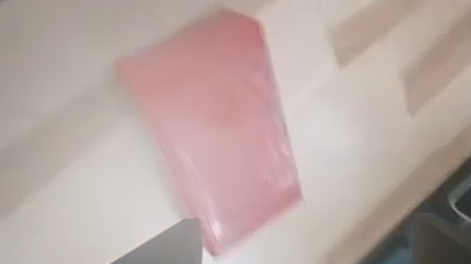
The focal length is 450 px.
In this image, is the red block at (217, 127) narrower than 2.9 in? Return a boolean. True
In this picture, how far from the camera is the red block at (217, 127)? ~4.6 in.
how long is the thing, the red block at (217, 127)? ~2.5 in.
